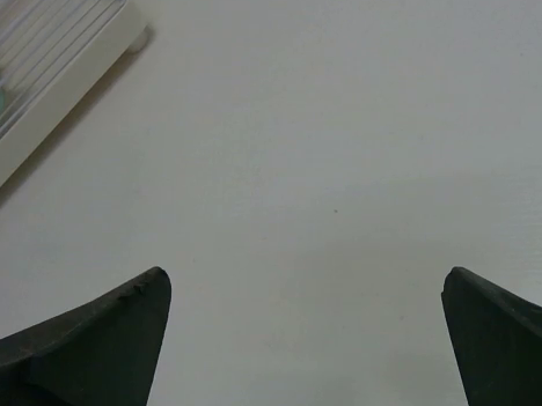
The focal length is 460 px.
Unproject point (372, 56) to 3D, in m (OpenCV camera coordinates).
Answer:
(0.077, -0.112, 0.341)

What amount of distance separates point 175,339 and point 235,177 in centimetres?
12.7

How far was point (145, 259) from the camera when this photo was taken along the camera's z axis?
0.372 meters

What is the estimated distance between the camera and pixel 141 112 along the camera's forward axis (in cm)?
46.2

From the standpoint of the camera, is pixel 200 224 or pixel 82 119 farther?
pixel 82 119

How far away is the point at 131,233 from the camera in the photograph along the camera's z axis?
39.5 centimetres

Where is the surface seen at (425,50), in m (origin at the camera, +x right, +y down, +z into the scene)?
(0.111, -0.110, 0.318)

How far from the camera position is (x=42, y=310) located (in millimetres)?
410

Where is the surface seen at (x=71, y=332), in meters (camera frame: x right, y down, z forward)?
(-0.040, 0.026, 0.095)

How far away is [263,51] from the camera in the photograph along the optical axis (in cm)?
40.8

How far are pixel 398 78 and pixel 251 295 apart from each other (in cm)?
18.4

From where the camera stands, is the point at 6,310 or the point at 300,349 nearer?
the point at 300,349

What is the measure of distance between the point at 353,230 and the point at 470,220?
0.235ft

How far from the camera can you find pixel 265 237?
32.1cm

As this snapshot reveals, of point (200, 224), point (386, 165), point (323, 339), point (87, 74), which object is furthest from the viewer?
point (87, 74)

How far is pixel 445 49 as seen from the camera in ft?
1.014

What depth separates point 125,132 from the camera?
1.514ft

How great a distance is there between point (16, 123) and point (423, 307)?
436 millimetres

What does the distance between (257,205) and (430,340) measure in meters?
0.156

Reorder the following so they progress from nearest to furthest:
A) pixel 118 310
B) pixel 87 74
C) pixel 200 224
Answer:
pixel 118 310
pixel 200 224
pixel 87 74

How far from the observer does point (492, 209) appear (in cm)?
24.7

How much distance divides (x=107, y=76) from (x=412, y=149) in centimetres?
37.7

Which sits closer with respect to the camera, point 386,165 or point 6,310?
point 386,165
